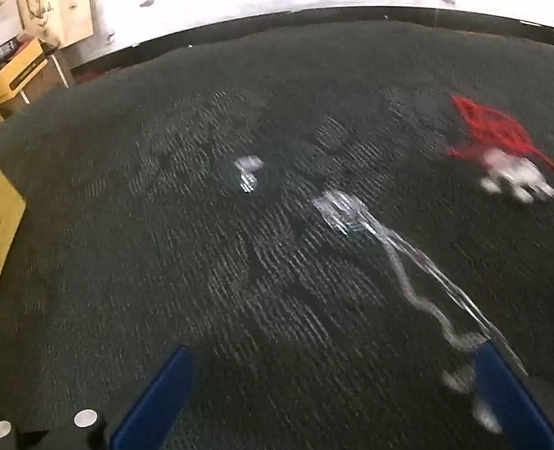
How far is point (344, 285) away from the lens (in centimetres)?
13.1

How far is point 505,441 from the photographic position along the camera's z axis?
0.082 m

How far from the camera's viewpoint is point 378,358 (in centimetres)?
11.1

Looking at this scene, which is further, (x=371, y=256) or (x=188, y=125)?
(x=188, y=125)

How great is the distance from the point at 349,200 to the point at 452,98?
0.114 meters

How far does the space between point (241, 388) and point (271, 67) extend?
218 millimetres

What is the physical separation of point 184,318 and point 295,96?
0.499ft

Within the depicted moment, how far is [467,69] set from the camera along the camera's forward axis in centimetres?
21.7

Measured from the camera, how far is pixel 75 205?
0.619ft

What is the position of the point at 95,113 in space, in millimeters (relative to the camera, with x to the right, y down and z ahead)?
(-157, -95, 256)

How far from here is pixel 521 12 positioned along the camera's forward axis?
1.073m

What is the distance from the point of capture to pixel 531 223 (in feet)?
0.430

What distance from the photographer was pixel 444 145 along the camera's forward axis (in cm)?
16.9

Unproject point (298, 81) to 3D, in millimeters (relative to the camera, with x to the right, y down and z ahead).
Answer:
(12, -99, 224)

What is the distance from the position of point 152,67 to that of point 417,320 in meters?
0.303

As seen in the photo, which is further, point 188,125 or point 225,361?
point 188,125

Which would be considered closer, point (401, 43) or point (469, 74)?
point (469, 74)

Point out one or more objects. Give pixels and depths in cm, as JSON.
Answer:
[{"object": "dark mat", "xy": [218, 276], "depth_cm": 14.3}]
